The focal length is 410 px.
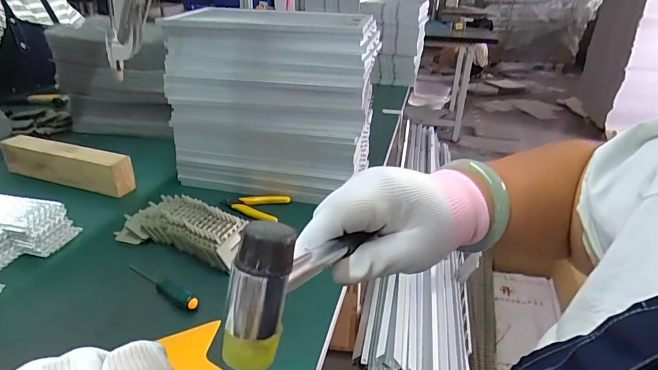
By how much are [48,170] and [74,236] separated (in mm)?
234

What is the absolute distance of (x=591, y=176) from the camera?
307mm

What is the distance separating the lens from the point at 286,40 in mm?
637

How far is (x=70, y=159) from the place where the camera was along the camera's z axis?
0.740m

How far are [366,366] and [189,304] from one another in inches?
10.98

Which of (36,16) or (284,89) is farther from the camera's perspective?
(36,16)

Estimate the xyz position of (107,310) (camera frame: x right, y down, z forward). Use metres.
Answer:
(-0.270, 0.153, 0.493)

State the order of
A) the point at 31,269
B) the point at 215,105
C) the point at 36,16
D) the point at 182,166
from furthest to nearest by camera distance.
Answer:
the point at 36,16, the point at 182,166, the point at 215,105, the point at 31,269

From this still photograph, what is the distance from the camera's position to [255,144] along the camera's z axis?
721 millimetres

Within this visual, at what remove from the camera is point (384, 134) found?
129.2 centimetres

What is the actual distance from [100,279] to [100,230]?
12.3 cm

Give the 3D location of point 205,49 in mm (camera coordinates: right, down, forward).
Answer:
(-200, -220, 676)

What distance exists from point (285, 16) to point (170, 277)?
1.646ft

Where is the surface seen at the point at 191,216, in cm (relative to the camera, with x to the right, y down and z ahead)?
(-20.7, 4.7, 61.4)

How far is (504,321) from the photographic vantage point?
94.7cm

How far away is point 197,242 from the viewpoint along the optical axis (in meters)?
0.571

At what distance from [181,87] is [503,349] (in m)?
0.828

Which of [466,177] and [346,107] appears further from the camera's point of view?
[346,107]

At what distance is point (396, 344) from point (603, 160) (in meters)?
0.389

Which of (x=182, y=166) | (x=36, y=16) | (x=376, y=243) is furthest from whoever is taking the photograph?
(x=36, y=16)

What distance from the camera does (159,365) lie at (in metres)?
0.170

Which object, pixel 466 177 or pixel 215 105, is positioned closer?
pixel 466 177

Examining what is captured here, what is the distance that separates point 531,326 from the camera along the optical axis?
0.922 m
